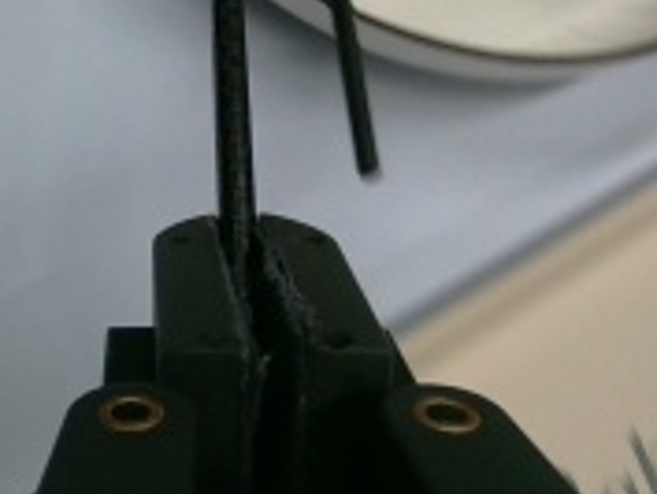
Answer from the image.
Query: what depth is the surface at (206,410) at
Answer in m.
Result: Roughly 0.076 m.
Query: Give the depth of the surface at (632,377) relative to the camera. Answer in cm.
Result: Roughly 20.2 cm.
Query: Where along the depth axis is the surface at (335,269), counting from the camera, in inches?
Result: Roughly 3.6 in.
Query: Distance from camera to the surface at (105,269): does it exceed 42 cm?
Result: No.
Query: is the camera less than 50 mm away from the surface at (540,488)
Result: No.
